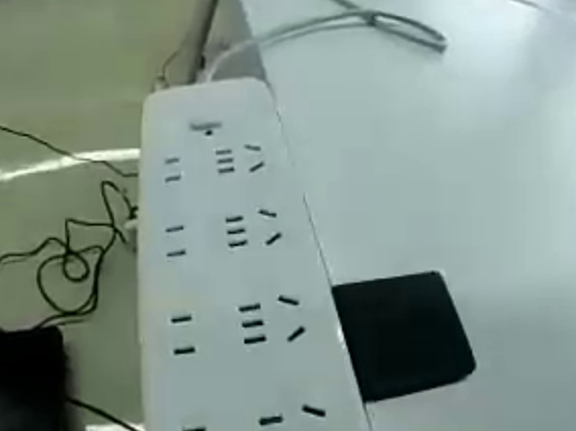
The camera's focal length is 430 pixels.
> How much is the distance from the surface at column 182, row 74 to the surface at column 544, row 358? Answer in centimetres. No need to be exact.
About 112 centimeters.
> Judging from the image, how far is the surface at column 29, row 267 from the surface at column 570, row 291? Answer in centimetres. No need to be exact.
About 114 centimeters.
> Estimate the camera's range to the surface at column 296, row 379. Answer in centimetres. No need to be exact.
About 14 centimeters.
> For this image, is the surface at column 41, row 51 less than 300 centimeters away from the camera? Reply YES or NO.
YES.
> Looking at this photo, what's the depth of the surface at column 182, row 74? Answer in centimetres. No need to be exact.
About 111 centimeters.
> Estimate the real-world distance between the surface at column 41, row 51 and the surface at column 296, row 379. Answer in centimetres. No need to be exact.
About 217 centimeters.
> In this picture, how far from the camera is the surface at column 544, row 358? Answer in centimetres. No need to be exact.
About 16 centimeters.
